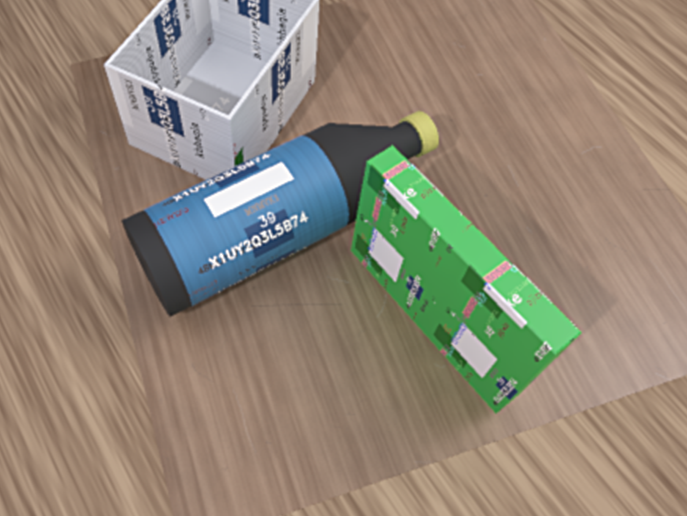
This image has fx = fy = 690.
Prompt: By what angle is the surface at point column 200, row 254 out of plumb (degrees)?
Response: 50

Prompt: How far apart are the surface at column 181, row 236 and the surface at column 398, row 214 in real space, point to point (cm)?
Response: 12.8

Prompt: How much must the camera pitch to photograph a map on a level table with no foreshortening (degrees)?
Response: 28

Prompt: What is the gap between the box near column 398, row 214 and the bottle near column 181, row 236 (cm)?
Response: 0.4

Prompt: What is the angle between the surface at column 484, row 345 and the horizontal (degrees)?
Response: 90

